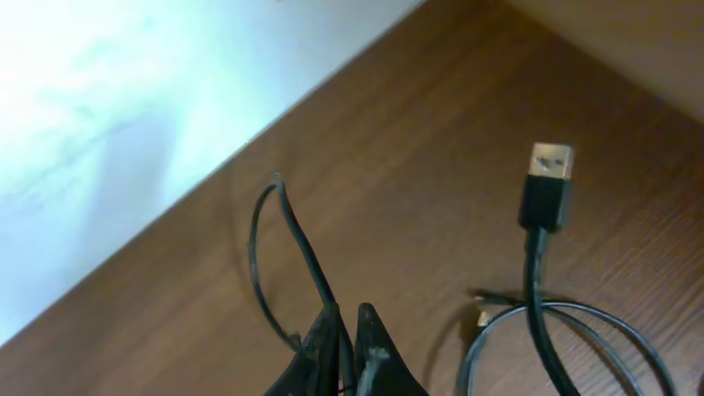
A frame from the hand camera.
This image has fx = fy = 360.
- camera to the surface at (487, 23) distance pls
[a] 0.431 m
[b] 0.206 m
- a
- camera to the surface at (218, 282) distance pls
[a] 1.525 m
[b] 0.768 m
[c] 0.387 m
[d] 3.028 m
- c
- camera to the surface at (486, 157) distance pls
[a] 0.247 m
[b] 0.376 m
- b
- camera to the surface at (352, 310) distance pls
[a] 0.350 m
[b] 0.748 m
[c] 1.597 m
- a
- camera to the surface at (518, 330) distance pls
[a] 0.317 m
[b] 0.212 m
[c] 0.473 m
[d] 0.142 m
- a
- camera to the surface at (354, 123) distance pls
[a] 0.692 m
[b] 1.141 m
[c] 1.881 m
[d] 0.420 m
- d
